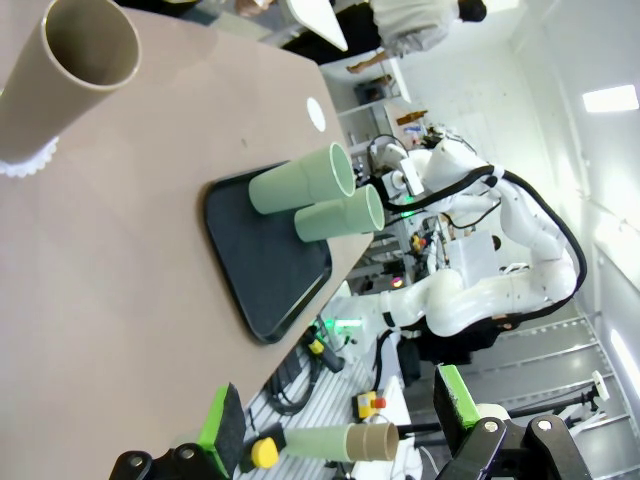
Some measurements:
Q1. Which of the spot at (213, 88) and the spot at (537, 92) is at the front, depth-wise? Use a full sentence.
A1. In the comparison between the spot at (213, 88) and the spot at (537, 92), the closer to the camera is the spot at (213, 88).

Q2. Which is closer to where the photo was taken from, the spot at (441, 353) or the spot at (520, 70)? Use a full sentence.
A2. Of the spot at (441, 353) and the spot at (520, 70), the one in front from the camera's view is the spot at (441, 353).

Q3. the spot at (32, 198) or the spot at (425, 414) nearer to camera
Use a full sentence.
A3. Comparing the spot at (32, 198) and the spot at (425, 414), the smaller distance from the camera belongs to the spot at (32, 198).

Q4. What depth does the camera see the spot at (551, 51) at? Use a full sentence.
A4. In camera coordinates, the spot at (551, 51) has a depth of 2.87 meters.

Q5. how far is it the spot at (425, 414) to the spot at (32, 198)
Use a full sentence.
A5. A straight line from the spot at (425, 414) to the spot at (32, 198) would be 4.13 meters long.

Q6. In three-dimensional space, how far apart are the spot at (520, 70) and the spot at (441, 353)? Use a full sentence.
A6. The vector from the spot at (520, 70) to the spot at (441, 353) has a length of 3.61 meters.

